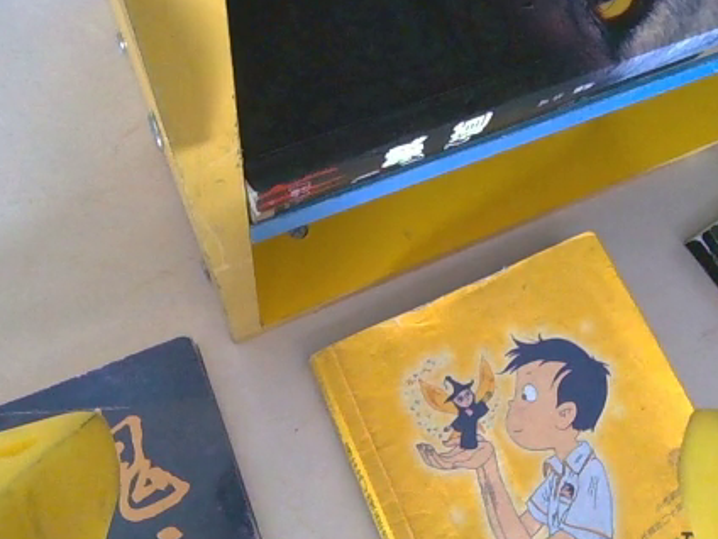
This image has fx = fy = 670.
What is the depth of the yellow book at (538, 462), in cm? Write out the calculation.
Actual size ≈ 14.5 cm
Endpoints: (380, 528), (688, 401)
Apparent size = √((688 − 380)² + (528 − 401)²) = 333 px
Depth = focal length × actual size / apparent size = 670 × 14.5 / 333 = 29.2 cm
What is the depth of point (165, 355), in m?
0.27
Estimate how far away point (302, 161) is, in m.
0.15
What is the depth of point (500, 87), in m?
0.16
